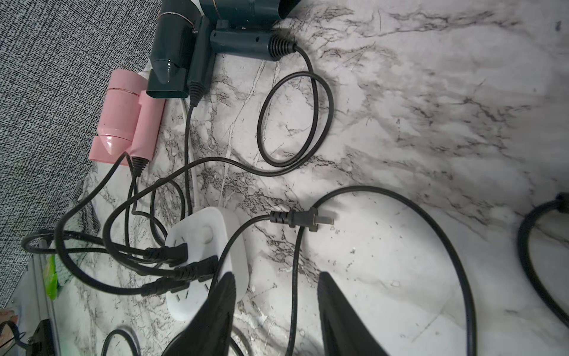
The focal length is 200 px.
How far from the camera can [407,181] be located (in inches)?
6.64

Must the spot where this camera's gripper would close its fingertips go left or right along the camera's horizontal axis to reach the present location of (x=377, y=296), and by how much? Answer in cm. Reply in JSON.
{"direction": "right", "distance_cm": 8.0}

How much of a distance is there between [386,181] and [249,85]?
214mm

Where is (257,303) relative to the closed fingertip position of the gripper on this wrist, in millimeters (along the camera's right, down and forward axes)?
(-21, 73, 107)

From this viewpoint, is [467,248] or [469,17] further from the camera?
[469,17]

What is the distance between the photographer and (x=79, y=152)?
0.497 metres

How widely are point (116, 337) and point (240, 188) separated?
0.911ft

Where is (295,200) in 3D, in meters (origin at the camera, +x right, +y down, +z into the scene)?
(0.019, 0.027, 0.210)

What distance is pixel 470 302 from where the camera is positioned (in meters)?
0.132

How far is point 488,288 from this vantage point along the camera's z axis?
0.434 ft

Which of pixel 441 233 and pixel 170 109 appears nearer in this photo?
pixel 441 233

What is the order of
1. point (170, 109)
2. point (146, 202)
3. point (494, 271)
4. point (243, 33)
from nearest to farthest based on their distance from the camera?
point (494, 271), point (243, 33), point (146, 202), point (170, 109)

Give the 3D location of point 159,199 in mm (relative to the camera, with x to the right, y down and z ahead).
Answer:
(-189, 39, 319)

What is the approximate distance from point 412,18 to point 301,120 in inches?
5.64

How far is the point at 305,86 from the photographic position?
0.782 ft

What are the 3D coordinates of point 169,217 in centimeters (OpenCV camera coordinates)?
(-16.0, 6.2, 29.5)

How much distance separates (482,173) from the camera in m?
0.148

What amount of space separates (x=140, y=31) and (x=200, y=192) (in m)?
0.473

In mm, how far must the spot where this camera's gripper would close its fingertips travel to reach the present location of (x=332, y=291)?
28

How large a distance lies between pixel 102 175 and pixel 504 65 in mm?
630

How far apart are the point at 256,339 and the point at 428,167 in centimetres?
21.5

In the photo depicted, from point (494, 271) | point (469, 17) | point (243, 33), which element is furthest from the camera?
point (243, 33)

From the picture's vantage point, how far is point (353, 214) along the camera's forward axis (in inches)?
7.14

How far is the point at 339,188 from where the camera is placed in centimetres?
18.9

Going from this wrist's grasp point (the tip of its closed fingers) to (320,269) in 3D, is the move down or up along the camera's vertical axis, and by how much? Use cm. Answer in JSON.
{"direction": "down", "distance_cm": 3.2}

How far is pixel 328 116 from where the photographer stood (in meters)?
0.208
